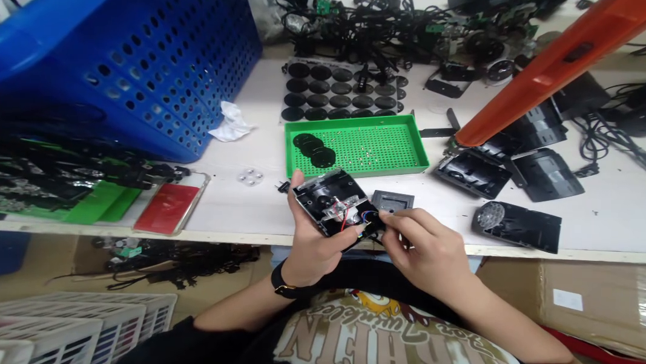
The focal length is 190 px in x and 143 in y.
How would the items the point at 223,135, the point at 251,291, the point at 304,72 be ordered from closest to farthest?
the point at 251,291 < the point at 223,135 < the point at 304,72

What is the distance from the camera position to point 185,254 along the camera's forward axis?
2.185 feet

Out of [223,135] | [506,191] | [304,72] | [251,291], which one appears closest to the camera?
[251,291]

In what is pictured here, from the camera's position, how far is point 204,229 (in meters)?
0.350

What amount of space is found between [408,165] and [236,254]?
779mm

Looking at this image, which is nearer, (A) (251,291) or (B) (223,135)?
(A) (251,291)

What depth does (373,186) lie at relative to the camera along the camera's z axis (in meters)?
0.347

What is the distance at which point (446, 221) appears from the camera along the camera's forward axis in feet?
1.000

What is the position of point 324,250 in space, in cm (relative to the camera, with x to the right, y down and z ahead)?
(0.2, 8.7, 18.1)

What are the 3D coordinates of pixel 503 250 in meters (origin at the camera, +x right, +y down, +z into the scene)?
(0.288, 0.143, 0.266)

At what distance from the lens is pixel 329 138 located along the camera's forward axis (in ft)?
1.301

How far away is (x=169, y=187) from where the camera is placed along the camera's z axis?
1.255 feet

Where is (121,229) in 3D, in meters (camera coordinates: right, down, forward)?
(-0.329, 0.107, 0.357)

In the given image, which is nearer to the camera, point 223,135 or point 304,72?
point 223,135

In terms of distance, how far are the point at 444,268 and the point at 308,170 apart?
0.929 ft

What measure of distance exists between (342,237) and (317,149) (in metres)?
0.251

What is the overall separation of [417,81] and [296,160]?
368 millimetres

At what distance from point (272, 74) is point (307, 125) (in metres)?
0.226

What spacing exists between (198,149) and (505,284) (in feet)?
2.596

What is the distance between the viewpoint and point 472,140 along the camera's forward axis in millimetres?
209

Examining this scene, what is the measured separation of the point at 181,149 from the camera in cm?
37.2

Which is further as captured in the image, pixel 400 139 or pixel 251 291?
pixel 400 139

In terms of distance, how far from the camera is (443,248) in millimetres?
152
